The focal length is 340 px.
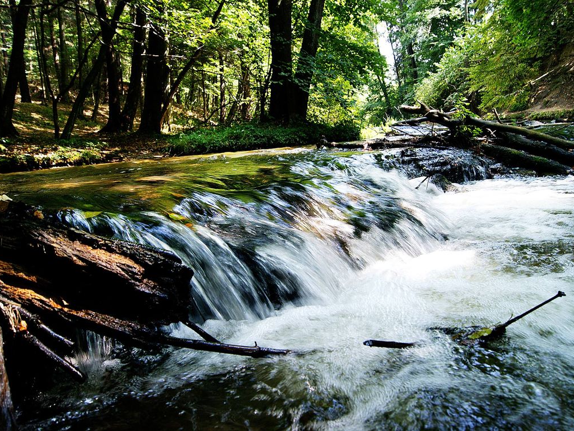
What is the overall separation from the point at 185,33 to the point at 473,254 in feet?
32.1

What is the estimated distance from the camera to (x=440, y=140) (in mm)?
9308

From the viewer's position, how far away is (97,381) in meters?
1.81

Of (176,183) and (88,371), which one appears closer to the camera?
(88,371)

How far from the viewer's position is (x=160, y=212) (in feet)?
10.9

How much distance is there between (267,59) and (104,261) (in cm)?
1701

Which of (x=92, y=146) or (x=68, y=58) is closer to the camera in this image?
(x=92, y=146)

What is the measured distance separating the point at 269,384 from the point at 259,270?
1275mm

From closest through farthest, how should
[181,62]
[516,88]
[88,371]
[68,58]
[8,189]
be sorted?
[88,371], [8,189], [516,88], [181,62], [68,58]

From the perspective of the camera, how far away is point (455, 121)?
8687 millimetres

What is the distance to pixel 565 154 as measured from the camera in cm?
741

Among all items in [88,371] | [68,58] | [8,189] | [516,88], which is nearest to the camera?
[88,371]

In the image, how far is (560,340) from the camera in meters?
1.94

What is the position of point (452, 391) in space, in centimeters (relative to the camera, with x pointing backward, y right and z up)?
(-158, 79, -83)

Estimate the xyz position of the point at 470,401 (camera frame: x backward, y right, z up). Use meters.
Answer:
(-1.52, 0.84, -0.84)

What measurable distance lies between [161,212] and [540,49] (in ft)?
45.3

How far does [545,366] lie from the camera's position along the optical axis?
1.72 metres

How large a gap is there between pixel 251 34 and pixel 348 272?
567 inches

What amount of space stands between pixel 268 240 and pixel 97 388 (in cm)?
190

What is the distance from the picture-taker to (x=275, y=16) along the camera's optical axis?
13.8m

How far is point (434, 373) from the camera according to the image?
1710 mm

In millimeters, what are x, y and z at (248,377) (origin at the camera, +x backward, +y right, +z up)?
(-1806, -199, -858)

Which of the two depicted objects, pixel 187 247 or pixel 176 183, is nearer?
pixel 187 247
